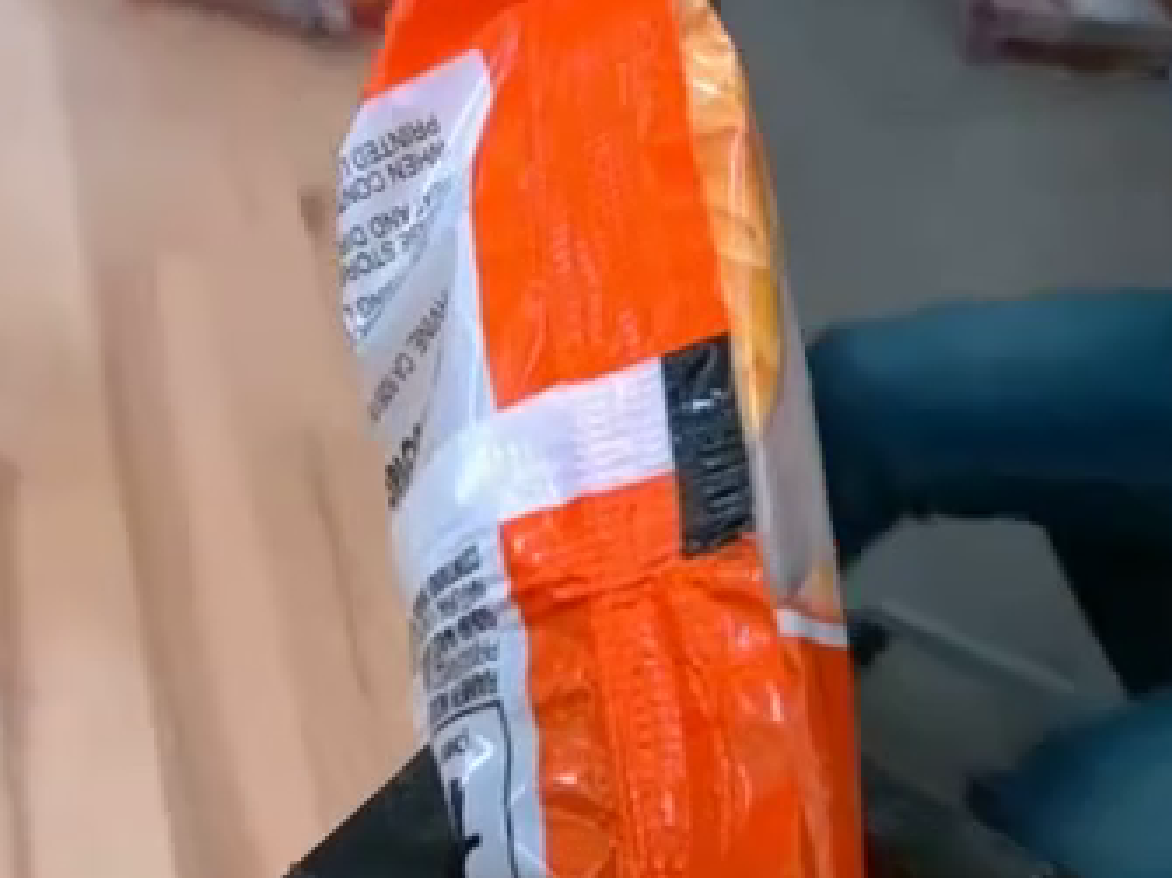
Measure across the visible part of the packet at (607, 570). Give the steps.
True span ~ 3.1 cm
Endpoints: (411, 599), (830, 539)
Span in pixels = sqrt((830 - 411)**2 + (599 - 539)**2) = 423 px
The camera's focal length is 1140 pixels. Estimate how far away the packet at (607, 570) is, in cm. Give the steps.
Depth = focal length * true span / span in pixels = 1140 * 3.1 / 423 = 8.4 cm
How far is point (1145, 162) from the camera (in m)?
1.98
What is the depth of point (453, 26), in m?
0.09
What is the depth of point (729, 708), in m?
0.07
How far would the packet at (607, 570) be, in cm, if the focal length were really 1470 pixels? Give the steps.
Depth = focal length * true span / span in pixels = 1470 * 3.1 / 423 = 10.8 cm
